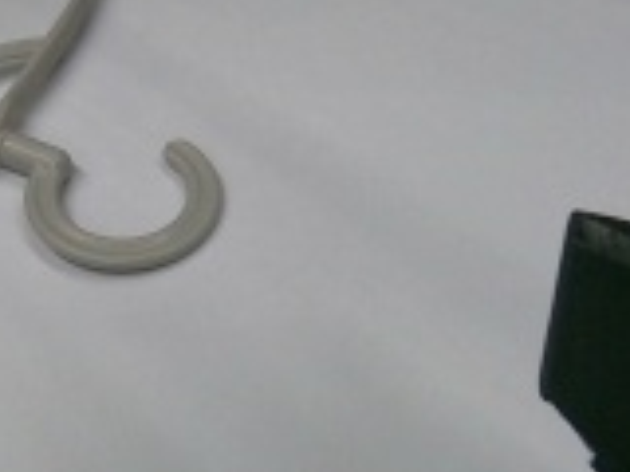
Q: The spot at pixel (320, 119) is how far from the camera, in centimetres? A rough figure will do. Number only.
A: 32
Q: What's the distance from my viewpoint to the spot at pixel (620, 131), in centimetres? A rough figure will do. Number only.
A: 32
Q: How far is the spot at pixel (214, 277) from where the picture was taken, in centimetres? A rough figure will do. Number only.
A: 26
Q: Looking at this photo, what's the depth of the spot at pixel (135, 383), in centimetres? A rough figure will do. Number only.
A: 23
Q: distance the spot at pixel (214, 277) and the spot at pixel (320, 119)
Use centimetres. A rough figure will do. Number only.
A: 8
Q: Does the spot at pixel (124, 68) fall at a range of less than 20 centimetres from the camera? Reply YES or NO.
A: NO
